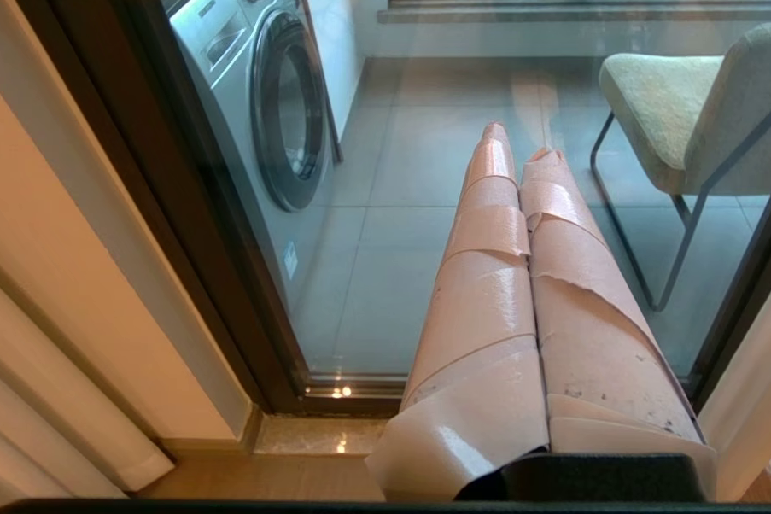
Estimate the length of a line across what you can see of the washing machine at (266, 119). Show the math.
Real span ≈ 17.2 cm
Opposite edges: (216, 138), (326, 98)
Span in pixels = sqrt((326 - 216)^2 + (138 - 98)^2) = 117 px
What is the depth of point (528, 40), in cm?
72.2
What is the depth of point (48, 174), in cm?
66.2
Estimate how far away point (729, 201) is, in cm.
87.4
